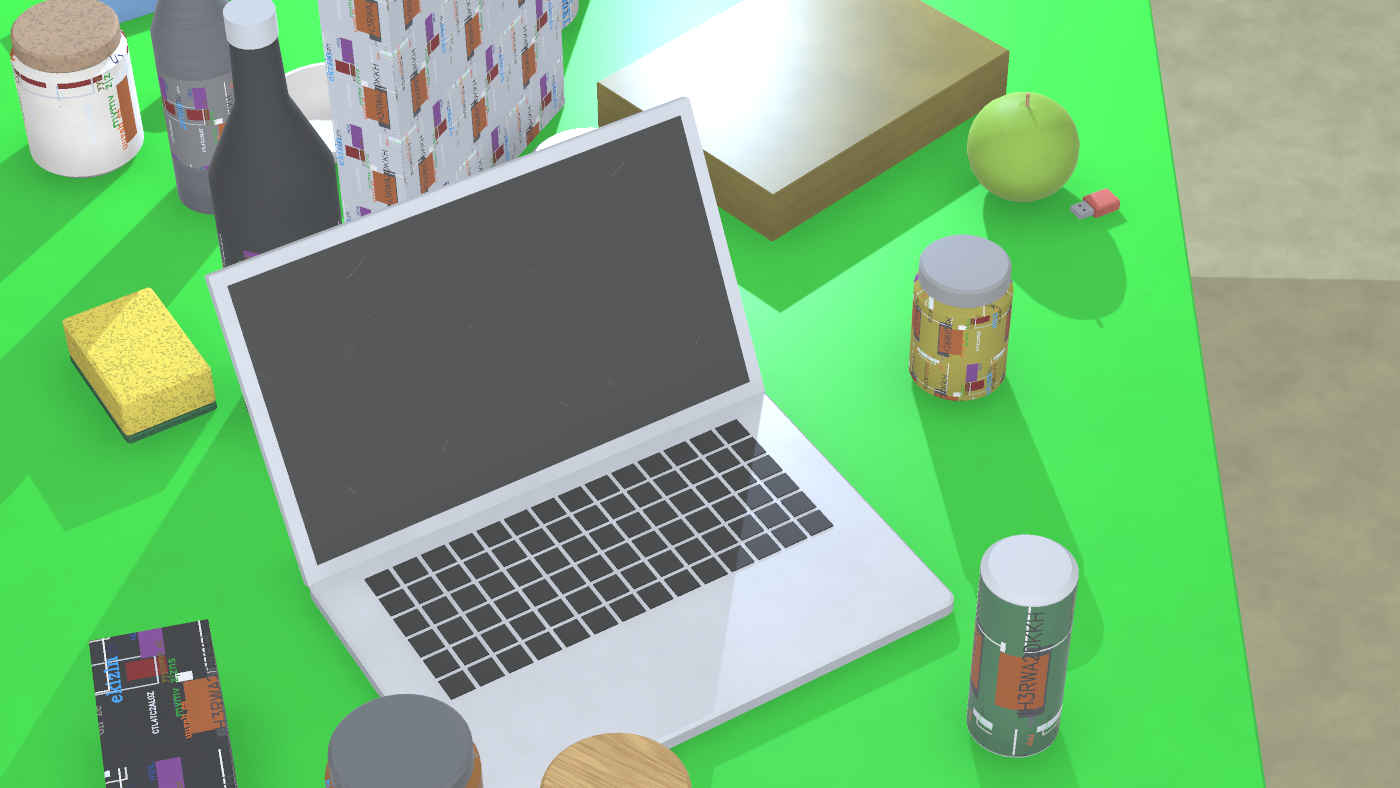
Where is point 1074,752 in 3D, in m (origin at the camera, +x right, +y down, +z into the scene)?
(0.212, 0.203, 1.559)

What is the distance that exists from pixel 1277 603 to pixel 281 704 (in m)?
1.416

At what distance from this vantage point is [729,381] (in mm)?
1750

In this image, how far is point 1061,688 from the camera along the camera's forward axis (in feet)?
5.022

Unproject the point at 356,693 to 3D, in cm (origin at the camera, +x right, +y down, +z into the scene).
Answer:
(-19.9, 17.4, 159.4)

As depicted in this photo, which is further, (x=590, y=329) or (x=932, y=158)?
(x=932, y=158)

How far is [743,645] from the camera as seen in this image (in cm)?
160.4

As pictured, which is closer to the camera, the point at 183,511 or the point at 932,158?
the point at 183,511

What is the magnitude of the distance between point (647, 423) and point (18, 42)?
53.0cm

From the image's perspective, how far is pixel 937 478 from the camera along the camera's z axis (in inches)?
67.78

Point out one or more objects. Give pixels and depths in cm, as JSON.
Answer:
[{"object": "plug", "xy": [1096, 204], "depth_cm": 190.6}, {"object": "box", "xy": [812, 96], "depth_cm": 194.4}]

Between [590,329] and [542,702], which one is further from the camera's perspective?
[590,329]

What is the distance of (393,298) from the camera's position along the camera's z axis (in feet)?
5.357

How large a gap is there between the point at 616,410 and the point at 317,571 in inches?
8.42

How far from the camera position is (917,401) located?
177.3 centimetres

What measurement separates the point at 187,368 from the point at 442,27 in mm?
278

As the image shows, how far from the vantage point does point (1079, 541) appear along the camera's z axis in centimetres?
168.1

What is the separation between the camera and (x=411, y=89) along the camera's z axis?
178.4 centimetres
